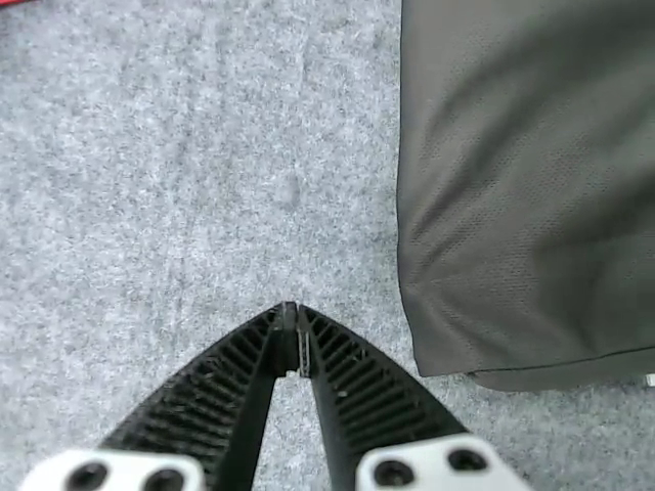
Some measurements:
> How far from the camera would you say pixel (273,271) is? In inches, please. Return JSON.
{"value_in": 7.5}
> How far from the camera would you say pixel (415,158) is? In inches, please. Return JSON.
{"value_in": 7.3}
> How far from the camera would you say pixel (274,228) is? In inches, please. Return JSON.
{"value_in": 7.5}
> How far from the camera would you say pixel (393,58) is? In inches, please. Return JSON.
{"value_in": 7.3}
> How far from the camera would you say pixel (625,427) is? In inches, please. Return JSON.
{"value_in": 7.5}
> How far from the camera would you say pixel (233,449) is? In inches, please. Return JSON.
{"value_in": 3.3}
